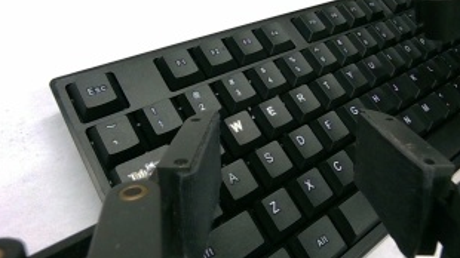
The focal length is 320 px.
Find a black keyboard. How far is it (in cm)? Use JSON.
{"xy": [340, 57], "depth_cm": 18.7}
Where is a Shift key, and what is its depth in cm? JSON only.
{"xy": [235, 240], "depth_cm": 12.0}
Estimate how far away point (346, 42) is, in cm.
19.2
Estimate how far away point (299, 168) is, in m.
0.145
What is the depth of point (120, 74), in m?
0.141
